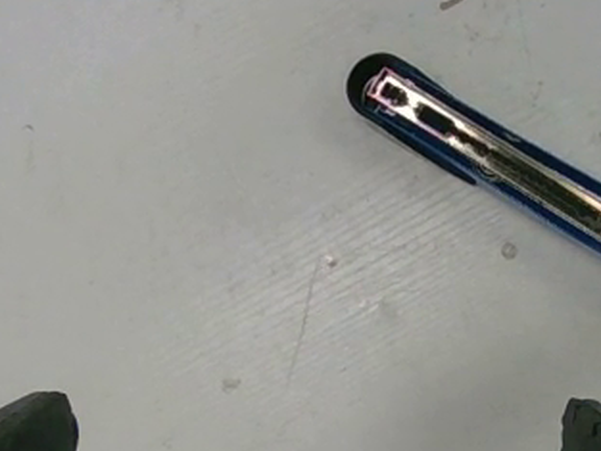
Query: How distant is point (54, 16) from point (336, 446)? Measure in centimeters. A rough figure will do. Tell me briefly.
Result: Somewhere around 24 cm.
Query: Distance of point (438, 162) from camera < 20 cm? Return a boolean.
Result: false
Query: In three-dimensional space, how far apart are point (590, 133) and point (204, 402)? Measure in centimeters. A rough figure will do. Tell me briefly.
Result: Around 21 cm, point to point.
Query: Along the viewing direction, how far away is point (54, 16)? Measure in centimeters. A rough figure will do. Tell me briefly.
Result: Somewhere near 41 cm.
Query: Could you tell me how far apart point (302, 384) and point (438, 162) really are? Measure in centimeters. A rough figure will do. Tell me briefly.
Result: approx 11 cm
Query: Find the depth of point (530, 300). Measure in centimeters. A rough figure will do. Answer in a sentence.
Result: The depth is 35 cm.
